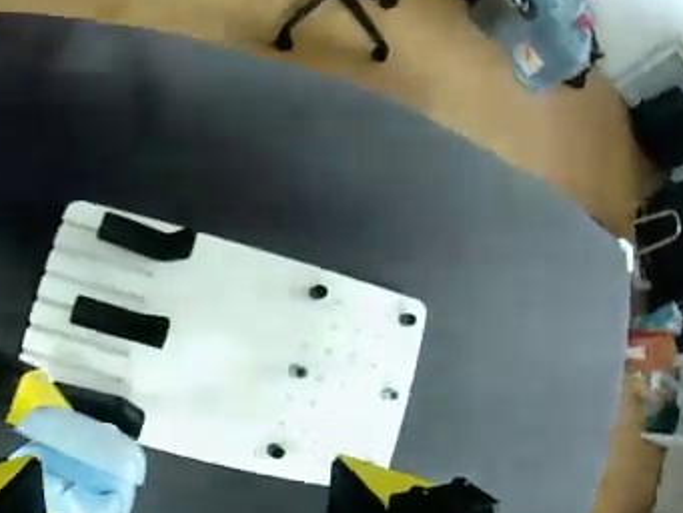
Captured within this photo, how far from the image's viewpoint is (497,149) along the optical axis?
1.53 metres

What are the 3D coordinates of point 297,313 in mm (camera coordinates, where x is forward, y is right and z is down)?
(312, -32, 42)

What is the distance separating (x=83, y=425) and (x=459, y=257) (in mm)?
344

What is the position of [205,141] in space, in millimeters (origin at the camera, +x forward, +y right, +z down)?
(324, -105, -96)

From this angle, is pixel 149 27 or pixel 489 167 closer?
pixel 489 167

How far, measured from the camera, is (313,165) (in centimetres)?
35.4

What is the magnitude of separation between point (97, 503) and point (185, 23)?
4.784ft

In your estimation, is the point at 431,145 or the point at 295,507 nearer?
the point at 295,507

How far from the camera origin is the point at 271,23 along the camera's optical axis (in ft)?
4.32

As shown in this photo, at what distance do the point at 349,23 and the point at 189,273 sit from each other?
145.4cm

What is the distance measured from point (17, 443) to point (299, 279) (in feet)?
0.81

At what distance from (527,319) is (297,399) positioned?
0.26 m

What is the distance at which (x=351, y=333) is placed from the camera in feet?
1.07

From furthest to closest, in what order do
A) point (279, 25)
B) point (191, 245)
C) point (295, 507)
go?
point (279, 25) → point (295, 507) → point (191, 245)

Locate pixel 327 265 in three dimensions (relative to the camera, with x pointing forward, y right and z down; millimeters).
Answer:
(336, -11, 7)

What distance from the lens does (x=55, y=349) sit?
0.783 feet

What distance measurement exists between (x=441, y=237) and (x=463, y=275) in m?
0.04

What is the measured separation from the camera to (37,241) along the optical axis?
0.26 metres

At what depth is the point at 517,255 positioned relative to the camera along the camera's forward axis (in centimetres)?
42.3

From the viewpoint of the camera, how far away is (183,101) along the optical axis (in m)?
0.33

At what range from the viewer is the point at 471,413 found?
1.187 feet

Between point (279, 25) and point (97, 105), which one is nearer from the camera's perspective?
point (97, 105)

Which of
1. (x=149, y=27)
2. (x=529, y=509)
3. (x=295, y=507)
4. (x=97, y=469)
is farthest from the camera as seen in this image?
(x=149, y=27)
